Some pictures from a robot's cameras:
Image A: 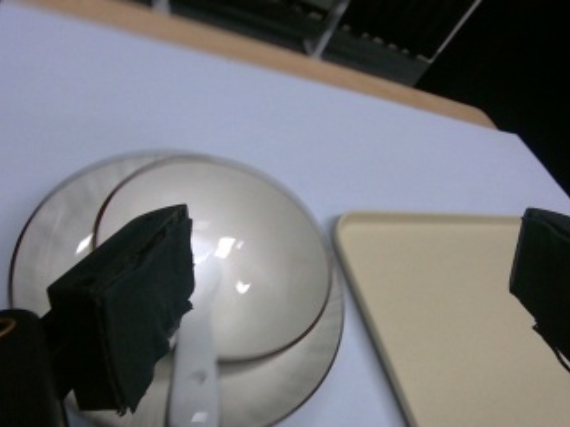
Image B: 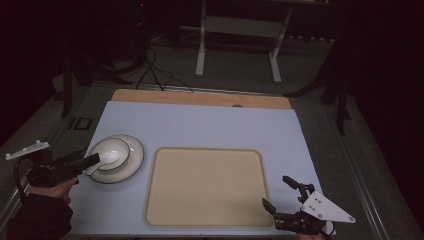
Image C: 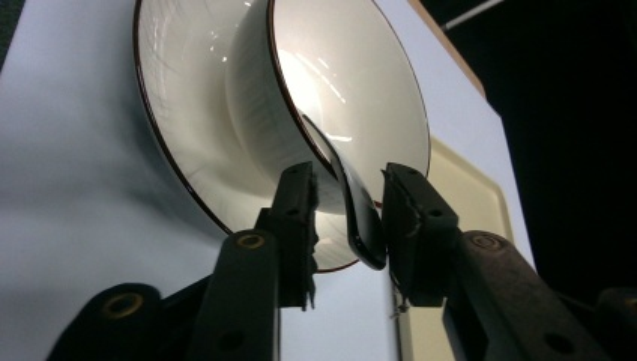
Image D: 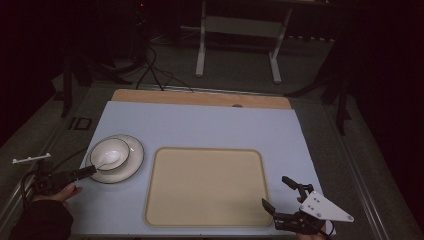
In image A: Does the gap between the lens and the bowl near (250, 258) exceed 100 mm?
Yep
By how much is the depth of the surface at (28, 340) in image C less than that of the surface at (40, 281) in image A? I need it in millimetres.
97 mm
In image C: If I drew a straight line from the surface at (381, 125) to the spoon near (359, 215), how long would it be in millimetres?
114 mm
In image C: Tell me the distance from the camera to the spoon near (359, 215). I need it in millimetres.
85 mm
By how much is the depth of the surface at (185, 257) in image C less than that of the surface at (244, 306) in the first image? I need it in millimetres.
98 mm
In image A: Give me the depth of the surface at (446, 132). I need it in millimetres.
577 mm
